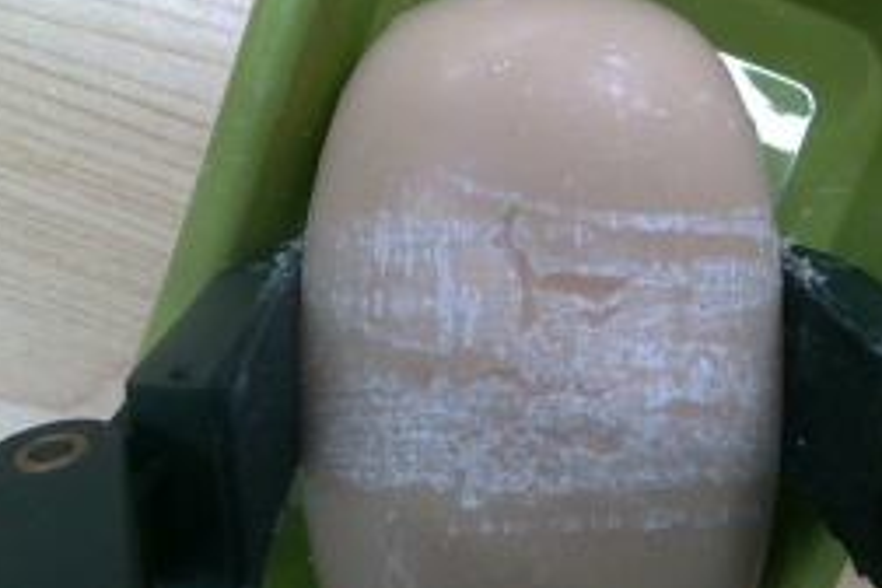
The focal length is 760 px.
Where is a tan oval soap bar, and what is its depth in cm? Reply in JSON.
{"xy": [544, 246], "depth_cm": 7.6}
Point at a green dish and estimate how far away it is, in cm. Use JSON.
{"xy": [869, 5], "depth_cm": 10.5}
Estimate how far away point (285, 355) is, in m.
0.081
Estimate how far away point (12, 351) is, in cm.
12.8
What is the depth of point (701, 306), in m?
0.078
